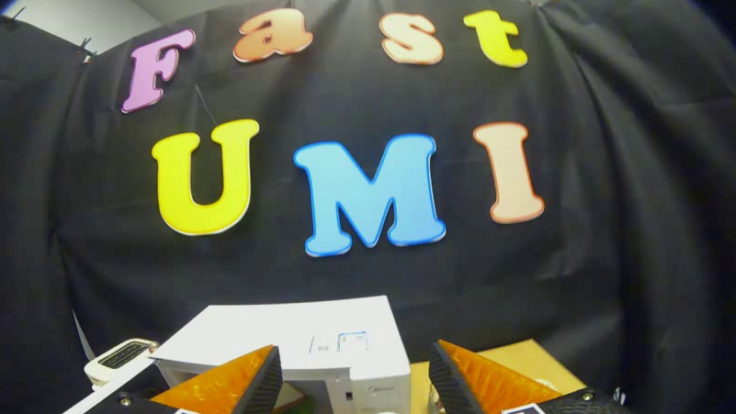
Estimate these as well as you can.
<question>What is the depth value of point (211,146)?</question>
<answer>64.3 centimetres.</answer>
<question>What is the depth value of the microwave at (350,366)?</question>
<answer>32.8 centimetres.</answer>
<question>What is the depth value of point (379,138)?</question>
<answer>69.2 centimetres.</answer>
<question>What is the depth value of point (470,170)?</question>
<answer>71.0 centimetres.</answer>
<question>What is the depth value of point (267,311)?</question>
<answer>53.5 centimetres.</answer>
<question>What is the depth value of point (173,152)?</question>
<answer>62.4 centimetres.</answer>
